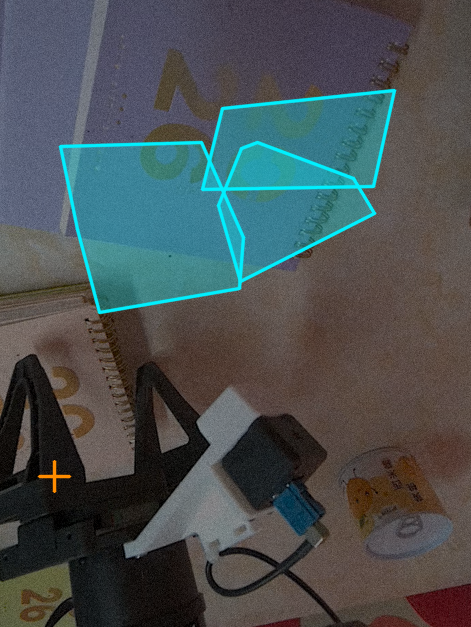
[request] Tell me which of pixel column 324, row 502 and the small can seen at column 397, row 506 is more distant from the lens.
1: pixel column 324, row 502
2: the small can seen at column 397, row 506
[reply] 1
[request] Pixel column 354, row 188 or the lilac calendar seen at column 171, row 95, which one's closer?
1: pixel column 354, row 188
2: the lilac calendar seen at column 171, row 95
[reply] 2
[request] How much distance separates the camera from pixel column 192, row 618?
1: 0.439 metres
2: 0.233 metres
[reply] 2
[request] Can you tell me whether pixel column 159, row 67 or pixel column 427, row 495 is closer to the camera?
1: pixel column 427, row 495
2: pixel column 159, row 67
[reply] 2
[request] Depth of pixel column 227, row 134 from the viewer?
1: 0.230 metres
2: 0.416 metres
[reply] 1
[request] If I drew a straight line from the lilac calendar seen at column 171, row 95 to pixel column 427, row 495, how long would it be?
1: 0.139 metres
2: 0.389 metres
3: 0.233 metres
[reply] 2
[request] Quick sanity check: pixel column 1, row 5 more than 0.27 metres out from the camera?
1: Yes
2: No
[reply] 2
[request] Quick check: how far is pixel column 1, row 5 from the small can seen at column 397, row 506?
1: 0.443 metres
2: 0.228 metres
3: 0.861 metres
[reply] 1
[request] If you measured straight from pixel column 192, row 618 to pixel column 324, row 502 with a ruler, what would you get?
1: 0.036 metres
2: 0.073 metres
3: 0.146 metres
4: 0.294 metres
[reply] 4
